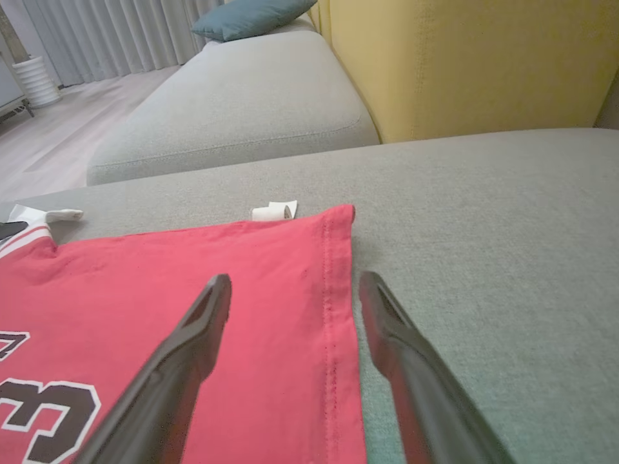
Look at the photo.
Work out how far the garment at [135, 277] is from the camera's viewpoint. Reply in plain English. The camera is 22.3cm from the garment at [135, 277].
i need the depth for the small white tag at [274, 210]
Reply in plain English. 25.7cm, roughly.
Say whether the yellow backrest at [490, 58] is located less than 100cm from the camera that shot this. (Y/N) Y
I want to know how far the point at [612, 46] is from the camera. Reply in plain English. It's roughly 43.4cm from the lens.
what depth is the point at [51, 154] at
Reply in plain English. Estimated at 166.9cm.
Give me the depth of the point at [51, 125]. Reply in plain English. I'd estimate 217.4cm.
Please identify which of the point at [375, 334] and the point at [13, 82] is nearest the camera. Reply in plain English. Looks like the point at [375, 334].
